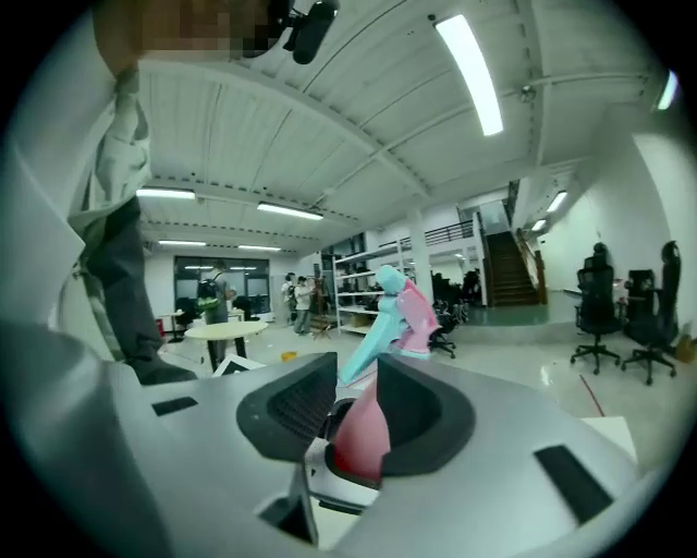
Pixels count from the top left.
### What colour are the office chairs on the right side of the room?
The office chairs on the right are black.

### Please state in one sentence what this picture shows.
The picture shows a wide-angle view past the dark-tipped jaws of a gripper into a large indoor workspace with people, furniture and a staircase.

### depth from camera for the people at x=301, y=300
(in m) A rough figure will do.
4.1

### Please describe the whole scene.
A gripper with dark jaw tips occupies the foreground, with a pink object between the tips and a light blue and pink object just beyond them. Behind it is a spacious white room with a round table, shelving, office chairs and several people. A staircase leads to an upper level, and long ceiling lights illuminate the space.

